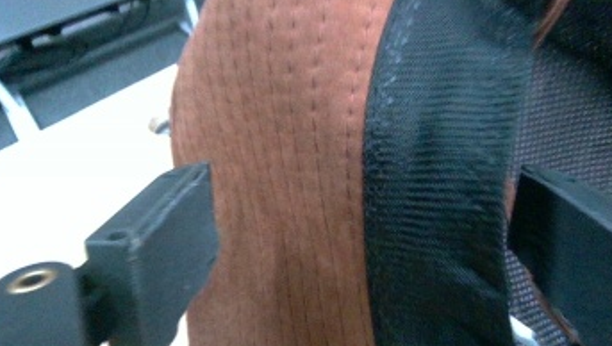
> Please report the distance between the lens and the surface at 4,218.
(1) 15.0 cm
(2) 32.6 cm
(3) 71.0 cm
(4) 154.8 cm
(2) 32.6 cm
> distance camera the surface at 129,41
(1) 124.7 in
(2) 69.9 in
(2) 69.9 in
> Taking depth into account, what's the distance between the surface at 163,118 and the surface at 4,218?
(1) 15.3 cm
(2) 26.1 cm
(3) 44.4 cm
(1) 15.3 cm
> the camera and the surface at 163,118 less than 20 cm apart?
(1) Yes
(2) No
(2) No
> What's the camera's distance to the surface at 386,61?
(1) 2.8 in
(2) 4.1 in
(2) 4.1 in
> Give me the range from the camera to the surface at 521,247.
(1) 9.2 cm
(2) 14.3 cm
(1) 9.2 cm
